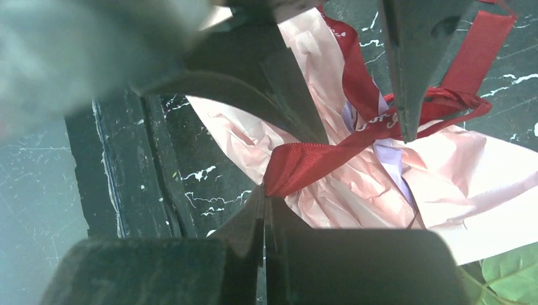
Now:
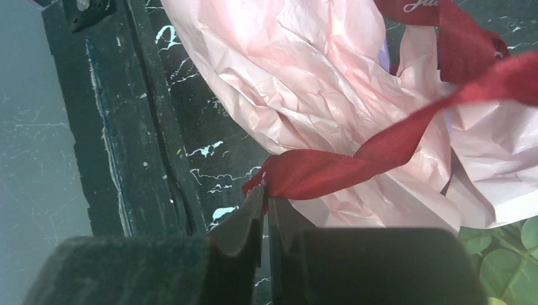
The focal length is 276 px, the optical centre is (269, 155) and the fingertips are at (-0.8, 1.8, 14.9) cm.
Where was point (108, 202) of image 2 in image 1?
[107, 223]
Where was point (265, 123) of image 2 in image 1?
[256, 160]
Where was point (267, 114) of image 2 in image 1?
[258, 152]
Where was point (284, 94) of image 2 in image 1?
[272, 136]
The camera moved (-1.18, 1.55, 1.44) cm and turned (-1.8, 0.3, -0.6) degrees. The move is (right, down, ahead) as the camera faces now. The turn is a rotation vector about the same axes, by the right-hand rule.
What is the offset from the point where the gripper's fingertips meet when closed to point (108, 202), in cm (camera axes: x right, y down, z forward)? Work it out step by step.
In image 1: (107, 223)
Lens distortion: small, but the point shifts too little to triangulate reliably
Depth by eye ≈ 31.6 cm
Right of the camera ≈ -18.7 cm
Down from the camera ≈ 5.4 cm
Offset = (right, down, depth) − fingertips = (-18.7, 5.4, 31.6) − (-0.8, 1.8, 14.9) = (-17.9, 3.6, 16.7) cm
Would the fingertips close on that exact spot? no
